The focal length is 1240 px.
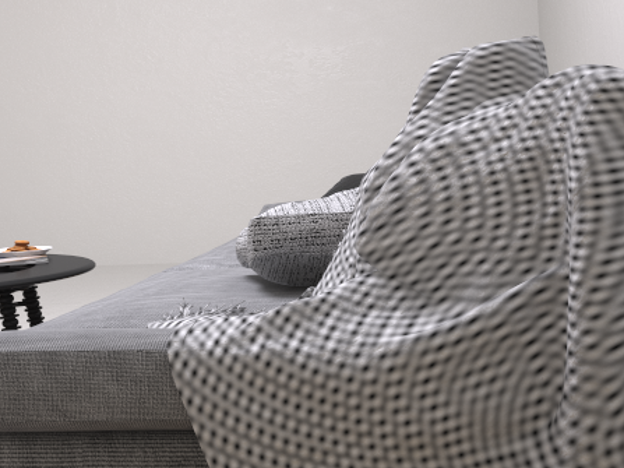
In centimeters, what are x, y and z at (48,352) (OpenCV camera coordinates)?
(-29, 13, 137)

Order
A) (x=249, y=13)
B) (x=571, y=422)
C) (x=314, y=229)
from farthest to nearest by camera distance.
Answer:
(x=249, y=13), (x=314, y=229), (x=571, y=422)

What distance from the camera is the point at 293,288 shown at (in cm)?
219

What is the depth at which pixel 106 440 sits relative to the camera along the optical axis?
1.41m

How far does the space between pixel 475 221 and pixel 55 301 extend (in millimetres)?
4934

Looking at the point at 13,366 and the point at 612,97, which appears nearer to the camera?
the point at 612,97

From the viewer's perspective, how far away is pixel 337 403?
4.28 ft

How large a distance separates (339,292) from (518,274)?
0.20m

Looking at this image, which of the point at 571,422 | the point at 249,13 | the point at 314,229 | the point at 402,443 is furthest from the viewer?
the point at 249,13

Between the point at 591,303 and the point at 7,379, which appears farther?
the point at 7,379

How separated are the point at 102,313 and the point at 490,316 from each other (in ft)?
2.74

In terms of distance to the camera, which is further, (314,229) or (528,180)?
(314,229)

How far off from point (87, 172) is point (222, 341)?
6.61 m

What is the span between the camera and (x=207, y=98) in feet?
25.1

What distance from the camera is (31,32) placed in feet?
25.5

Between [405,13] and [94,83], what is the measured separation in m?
2.01

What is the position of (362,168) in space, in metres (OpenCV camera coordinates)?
(0.31, -0.40, 7.57)

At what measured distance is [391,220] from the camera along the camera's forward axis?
1416 millimetres

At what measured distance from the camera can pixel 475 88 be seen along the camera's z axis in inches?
60.9

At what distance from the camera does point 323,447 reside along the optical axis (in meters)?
1.31

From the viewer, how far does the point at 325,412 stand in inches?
51.5

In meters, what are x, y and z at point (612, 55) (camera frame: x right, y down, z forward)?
(0.87, -0.52, 3.62)

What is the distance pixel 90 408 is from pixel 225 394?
15 cm
